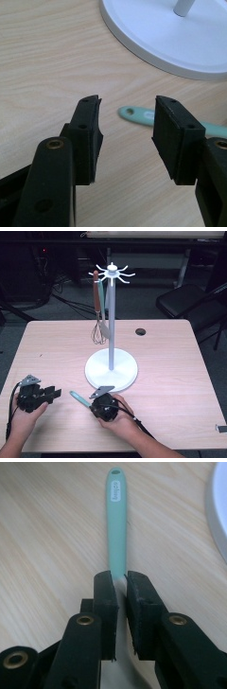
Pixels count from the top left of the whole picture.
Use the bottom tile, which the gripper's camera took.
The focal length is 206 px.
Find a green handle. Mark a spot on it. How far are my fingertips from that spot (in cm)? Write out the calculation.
Where the fingertips would meet: pixel (117, 587), depth ~ 11.2 cm
Green handle: pixel (116, 524), depth ~ 11.9 cm
Forward = object depth - fingertip depth = 11.9 - 11.2 = 0.7 cm
Right of the fingertips ~ 0.0 cm
Down from the fingertips ~ -3.6 cm
Distance = sqrt(forward**2 + right**2 + down**2) = sqrt(0.7**2 + 0.0**2 + (-3.6)**2) = 3.7 cm
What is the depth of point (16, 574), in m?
0.138
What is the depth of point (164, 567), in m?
0.133
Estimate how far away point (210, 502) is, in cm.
14.3
